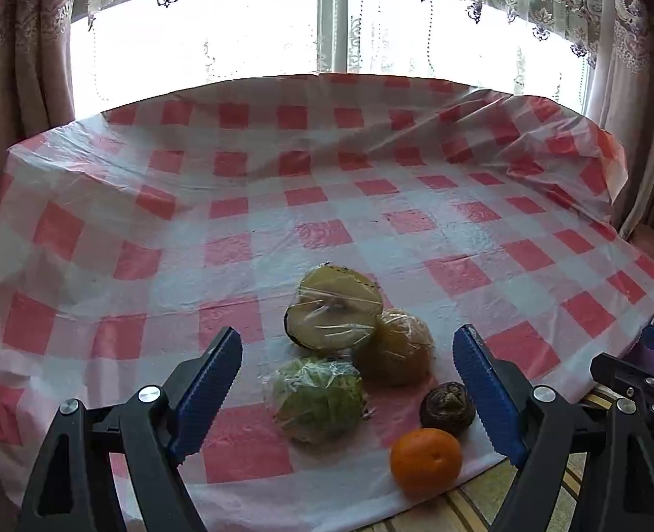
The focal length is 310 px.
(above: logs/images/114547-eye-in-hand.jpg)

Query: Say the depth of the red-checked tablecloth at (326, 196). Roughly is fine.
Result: Close to 447 millimeters.
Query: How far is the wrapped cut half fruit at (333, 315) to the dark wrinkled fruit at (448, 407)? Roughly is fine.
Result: That's roughly 96 millimeters.
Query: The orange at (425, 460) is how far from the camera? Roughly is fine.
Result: 135 millimeters, roughly.
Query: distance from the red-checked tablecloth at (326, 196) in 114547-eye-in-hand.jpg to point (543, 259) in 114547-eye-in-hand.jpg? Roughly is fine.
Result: roughly 310 millimeters
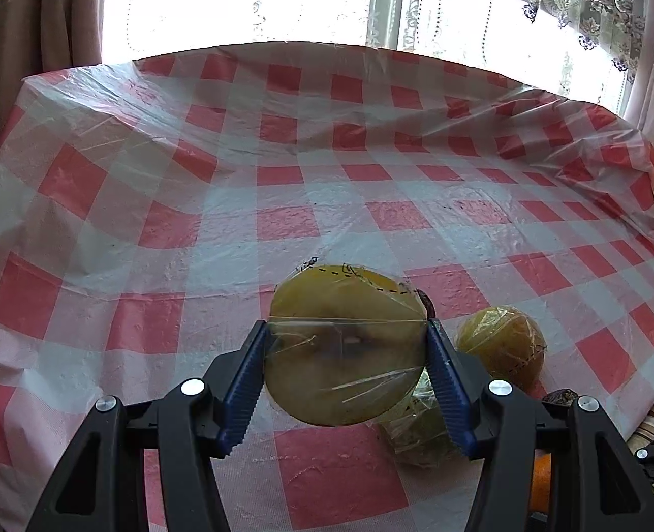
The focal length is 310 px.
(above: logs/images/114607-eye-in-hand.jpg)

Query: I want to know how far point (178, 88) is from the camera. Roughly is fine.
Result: It's roughly 387 millimeters from the lens.
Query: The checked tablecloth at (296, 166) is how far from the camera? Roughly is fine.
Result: Its depth is about 398 millimeters.
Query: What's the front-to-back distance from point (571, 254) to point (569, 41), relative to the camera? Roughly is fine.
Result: Point (569, 41) sits 243 millimeters further back.
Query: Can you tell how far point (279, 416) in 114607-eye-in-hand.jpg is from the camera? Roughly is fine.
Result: 153 millimeters, roughly.
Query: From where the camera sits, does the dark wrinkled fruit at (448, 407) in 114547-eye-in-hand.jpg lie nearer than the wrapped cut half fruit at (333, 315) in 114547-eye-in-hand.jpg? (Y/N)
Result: Y.
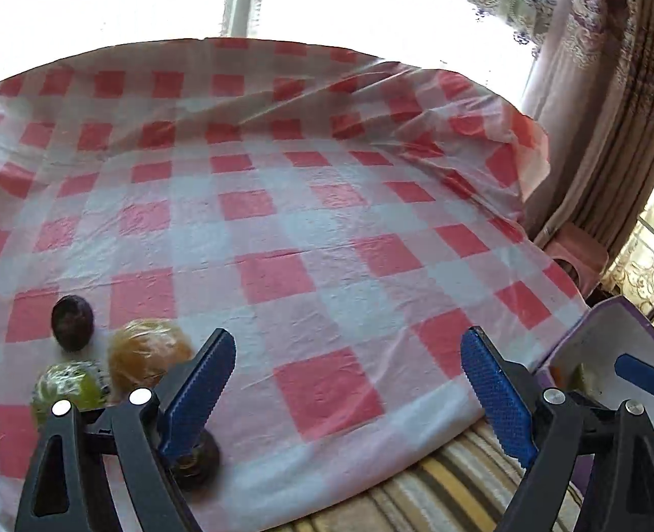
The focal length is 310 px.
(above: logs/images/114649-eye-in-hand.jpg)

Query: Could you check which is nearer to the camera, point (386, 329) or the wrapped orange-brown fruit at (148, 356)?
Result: the wrapped orange-brown fruit at (148, 356)
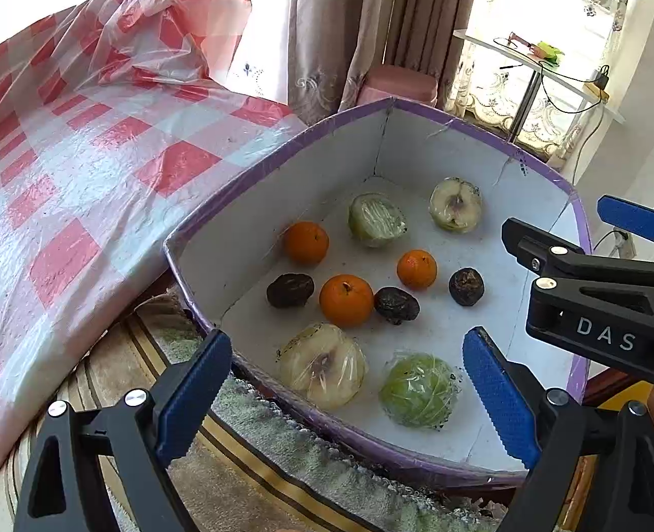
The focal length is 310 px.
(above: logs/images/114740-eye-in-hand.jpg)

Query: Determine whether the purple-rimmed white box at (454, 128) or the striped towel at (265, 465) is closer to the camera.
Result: The striped towel is nearer.
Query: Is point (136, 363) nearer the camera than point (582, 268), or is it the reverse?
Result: Point (582, 268) is nearer the lens.
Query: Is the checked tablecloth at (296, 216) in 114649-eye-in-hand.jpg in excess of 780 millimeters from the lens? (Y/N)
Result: N.
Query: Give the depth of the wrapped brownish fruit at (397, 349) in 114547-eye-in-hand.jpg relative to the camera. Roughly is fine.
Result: The wrapped brownish fruit at (397, 349) in 114547-eye-in-hand.jpg sits about 201 millimeters away.
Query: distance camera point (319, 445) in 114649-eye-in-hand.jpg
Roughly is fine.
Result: I'd say 159 millimeters.
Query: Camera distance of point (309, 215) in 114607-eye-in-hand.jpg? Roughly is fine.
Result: I'd estimate 305 millimeters.
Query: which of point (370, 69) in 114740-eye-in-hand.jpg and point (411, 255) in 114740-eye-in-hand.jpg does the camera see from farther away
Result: Point (370, 69) in 114740-eye-in-hand.jpg is the farther one.
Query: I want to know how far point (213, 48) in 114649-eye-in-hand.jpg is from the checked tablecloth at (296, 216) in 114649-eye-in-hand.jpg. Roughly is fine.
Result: It's about 398 millimeters.
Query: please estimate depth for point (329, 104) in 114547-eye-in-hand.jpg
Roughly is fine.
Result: The depth is 561 millimeters.
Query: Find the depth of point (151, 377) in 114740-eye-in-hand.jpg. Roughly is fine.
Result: Around 131 millimeters.
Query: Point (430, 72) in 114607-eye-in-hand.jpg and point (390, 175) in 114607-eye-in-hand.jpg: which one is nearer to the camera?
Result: Looks like point (390, 175) in 114607-eye-in-hand.jpg.
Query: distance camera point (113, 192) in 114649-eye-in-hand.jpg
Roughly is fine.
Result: Looks like 307 millimeters.
